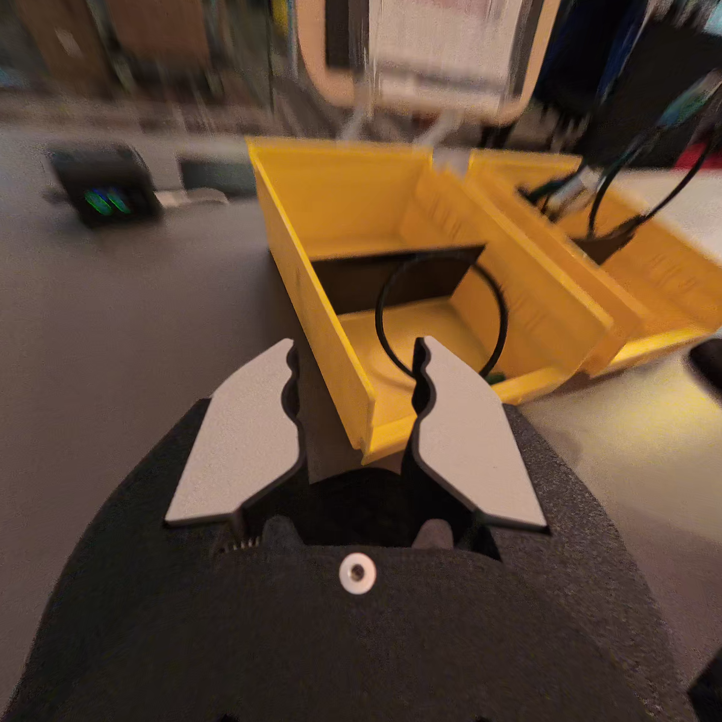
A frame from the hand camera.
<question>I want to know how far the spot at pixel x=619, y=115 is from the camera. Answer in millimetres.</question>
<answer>approx. 1129 millimeters</answer>
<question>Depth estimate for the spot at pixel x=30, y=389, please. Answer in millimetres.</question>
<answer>approx. 219 millimeters</answer>
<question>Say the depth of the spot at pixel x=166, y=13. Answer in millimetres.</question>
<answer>approx. 1946 millimeters</answer>
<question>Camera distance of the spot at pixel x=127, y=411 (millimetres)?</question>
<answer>approx. 224 millimeters</answer>
